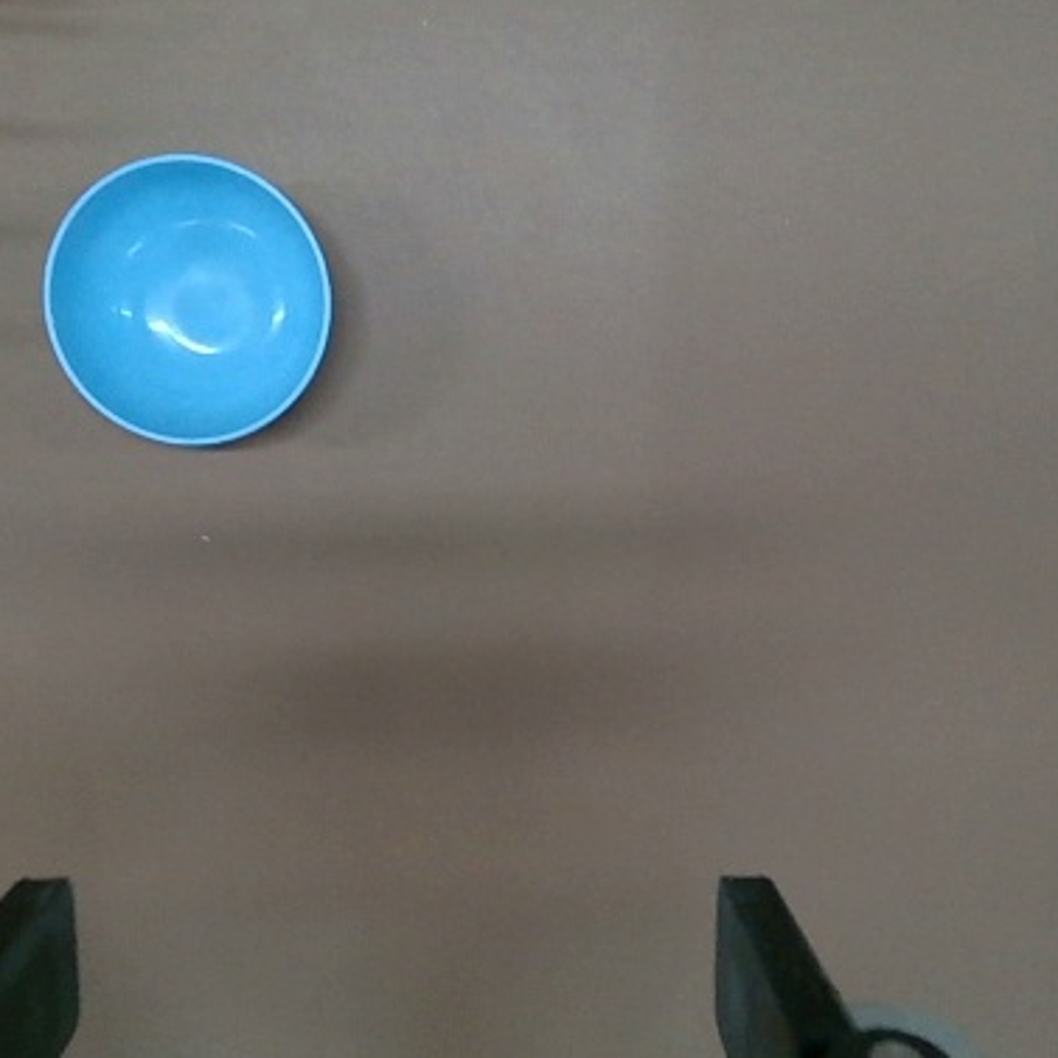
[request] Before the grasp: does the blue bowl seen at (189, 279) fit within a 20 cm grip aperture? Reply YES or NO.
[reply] YES.
